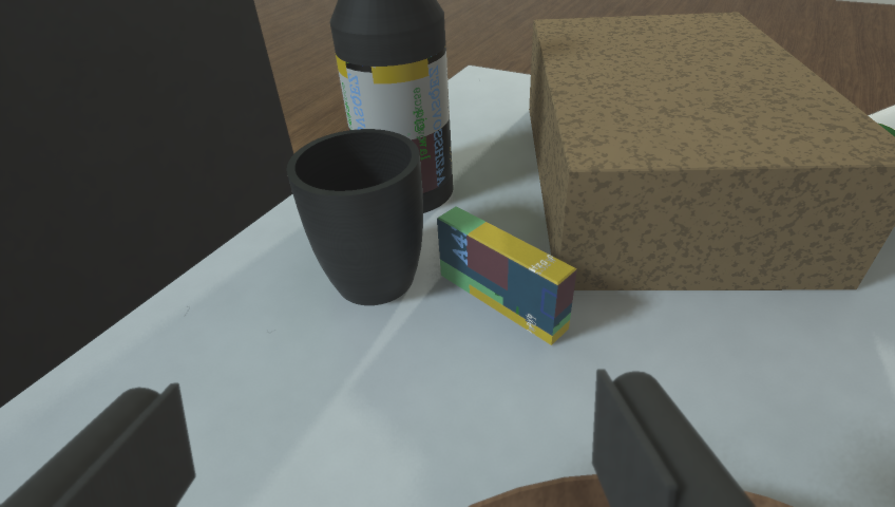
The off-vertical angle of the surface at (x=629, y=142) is 90°.
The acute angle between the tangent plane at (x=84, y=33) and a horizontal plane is 90°.
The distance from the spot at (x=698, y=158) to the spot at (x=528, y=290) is 103 mm.
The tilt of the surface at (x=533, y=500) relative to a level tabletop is 44°.
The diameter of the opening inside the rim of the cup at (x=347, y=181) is 59 mm.
